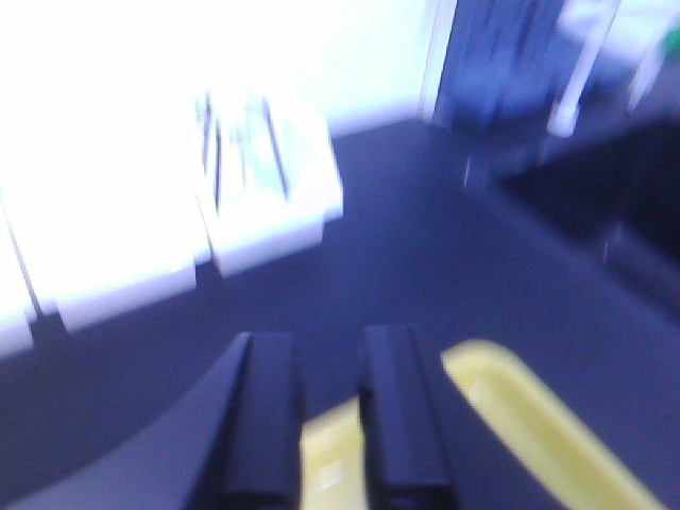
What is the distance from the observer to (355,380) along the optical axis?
1.603 ft

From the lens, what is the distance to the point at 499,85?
0.876 metres

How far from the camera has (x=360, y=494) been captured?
16.28 inches

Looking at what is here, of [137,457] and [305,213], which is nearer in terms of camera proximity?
[137,457]

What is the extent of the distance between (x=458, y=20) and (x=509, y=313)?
486mm

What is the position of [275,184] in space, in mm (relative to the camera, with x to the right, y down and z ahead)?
(-66, -61, 663)

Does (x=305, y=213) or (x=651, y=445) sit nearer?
(x=651, y=445)

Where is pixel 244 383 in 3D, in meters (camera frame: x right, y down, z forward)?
(-0.015, 0.027, 0.095)

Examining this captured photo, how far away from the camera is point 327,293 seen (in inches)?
22.37

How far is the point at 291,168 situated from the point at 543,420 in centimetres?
38.3

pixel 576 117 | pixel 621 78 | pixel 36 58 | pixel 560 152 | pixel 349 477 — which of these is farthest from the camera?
pixel 621 78

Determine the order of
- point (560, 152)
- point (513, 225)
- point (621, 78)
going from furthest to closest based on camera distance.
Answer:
point (621, 78) → point (560, 152) → point (513, 225)

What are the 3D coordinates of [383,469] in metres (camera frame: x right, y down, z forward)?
(0.008, 0.034, 0.076)

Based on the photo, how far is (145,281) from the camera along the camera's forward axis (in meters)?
0.520

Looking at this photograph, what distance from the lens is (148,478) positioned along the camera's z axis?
0.218 ft

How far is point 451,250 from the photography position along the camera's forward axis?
24.95 inches

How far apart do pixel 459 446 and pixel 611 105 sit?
102.8 cm

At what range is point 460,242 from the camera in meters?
0.645

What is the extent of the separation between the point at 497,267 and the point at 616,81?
0.591m

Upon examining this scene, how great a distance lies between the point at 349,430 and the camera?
0.417m

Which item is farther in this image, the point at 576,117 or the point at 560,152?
the point at 576,117

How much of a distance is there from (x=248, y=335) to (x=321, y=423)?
1.213ft

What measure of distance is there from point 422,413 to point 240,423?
3.0 cm
